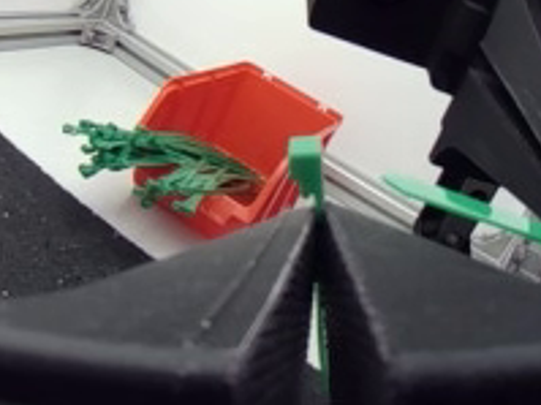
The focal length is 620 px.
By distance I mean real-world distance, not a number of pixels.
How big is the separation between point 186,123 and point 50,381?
0.631m

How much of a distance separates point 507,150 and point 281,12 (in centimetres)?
73.7

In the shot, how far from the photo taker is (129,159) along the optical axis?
51.1cm

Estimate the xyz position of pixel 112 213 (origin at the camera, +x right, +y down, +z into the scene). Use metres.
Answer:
(-0.150, 0.014, 0.581)

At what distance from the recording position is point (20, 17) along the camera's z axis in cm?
77.2

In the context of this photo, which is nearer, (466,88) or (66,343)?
(66,343)

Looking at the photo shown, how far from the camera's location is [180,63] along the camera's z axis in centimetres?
90.7

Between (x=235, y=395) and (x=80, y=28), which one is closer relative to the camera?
(x=235, y=395)

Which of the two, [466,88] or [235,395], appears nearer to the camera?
[235,395]

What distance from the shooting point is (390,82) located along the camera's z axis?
0.801 meters

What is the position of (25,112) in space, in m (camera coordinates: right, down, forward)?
(-0.276, -0.089, 0.651)

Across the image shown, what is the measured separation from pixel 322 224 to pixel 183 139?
52.9 cm

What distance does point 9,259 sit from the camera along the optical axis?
0.445 m

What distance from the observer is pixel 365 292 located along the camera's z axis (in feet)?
0.215

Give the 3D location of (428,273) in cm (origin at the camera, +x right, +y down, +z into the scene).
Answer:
(1.8, 0.9, 7.0)

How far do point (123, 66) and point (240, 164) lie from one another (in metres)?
0.289

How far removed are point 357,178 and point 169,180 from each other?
1.215ft

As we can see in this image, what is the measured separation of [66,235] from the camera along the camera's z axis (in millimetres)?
504

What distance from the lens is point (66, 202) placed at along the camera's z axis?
0.539 m

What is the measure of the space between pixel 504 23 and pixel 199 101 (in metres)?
0.540

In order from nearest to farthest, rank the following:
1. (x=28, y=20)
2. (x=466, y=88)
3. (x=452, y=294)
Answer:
(x=452, y=294) < (x=466, y=88) < (x=28, y=20)

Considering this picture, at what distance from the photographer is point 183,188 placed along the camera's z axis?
522 millimetres

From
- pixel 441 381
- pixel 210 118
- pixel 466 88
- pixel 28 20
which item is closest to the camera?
pixel 441 381
